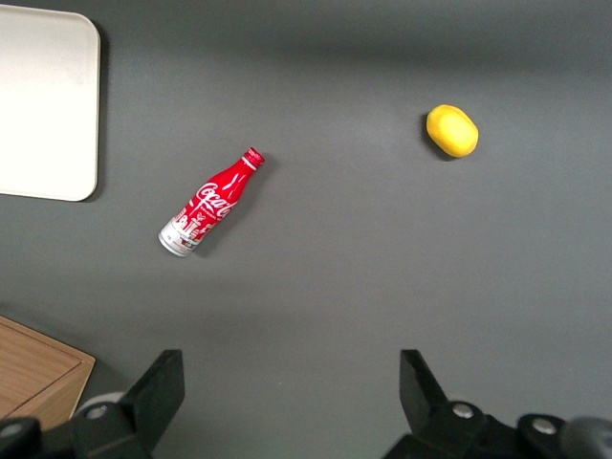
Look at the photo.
Q1. How far away from the viewer does the cabinet at (x=37, y=368) sit? Use a full sentence.
A1. The camera sees the cabinet at (x=37, y=368) at a depth of 20.8 inches.

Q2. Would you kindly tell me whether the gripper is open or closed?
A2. The gripper is open, with its two black fingers set well apart.

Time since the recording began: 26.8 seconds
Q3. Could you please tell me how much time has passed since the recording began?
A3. 26.8 seconds

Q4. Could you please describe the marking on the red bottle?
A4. It has white, flowing script lettering on its red body.

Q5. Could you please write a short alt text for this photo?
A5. A red and white bottle and a yellow lemon-like object lie on a grey surface, with a pale tray and part of a wooden item at the left.

